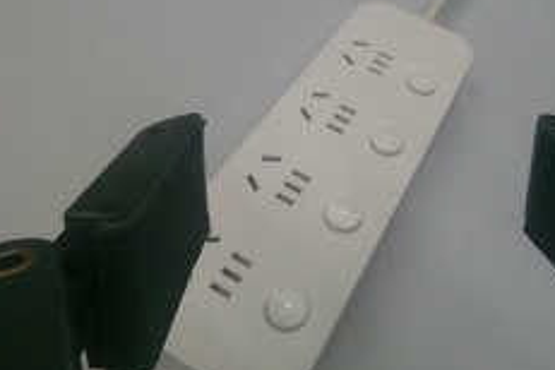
Operator: Is the round button at 287,308 located up or down from the power strip at 308,188, as seen in the picture?
Robot: down
Operator: At a 3 cm opening, is the round button at 287,308 narrow enough for the gripper fingers?
Robot: yes
